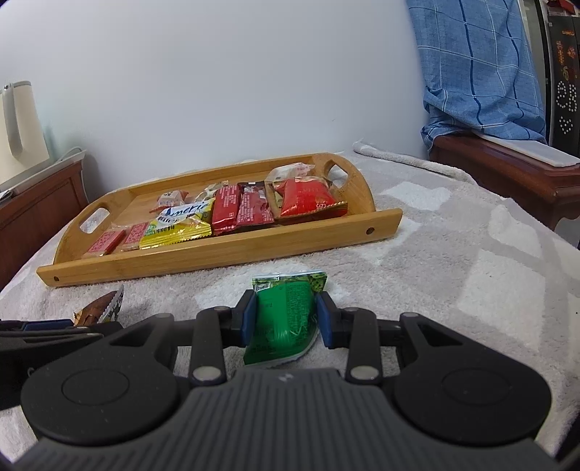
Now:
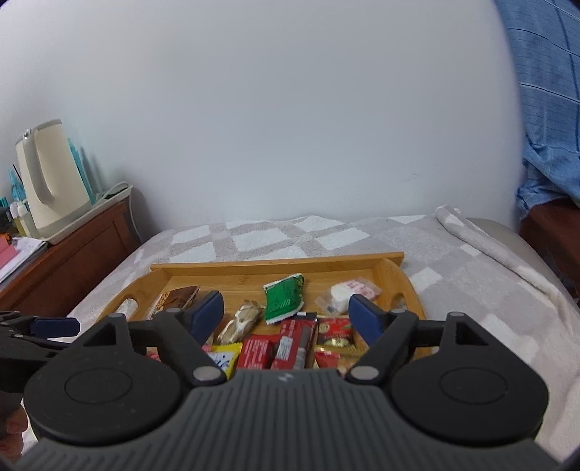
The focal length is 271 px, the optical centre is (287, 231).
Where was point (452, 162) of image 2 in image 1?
[363, 109]
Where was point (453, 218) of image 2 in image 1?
[367, 146]
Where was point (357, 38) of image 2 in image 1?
[287, 18]
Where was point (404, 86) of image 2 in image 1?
[322, 52]
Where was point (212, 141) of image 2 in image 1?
[163, 101]
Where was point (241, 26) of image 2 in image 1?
[196, 9]
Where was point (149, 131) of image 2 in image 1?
[106, 97]
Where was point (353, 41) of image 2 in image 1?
[283, 20]
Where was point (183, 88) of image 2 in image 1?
[142, 58]
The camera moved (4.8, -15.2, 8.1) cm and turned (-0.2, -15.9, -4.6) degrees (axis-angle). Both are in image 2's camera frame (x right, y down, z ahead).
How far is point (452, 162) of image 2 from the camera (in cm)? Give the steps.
In image 1: (363, 109)
Lens distortion: too large to triangulate
Estimated depth ≈ 46.4 cm
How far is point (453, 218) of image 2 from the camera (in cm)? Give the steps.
In image 1: (367, 146)
Lens distortion: too large to triangulate
Estimated depth ≈ 42.3 cm
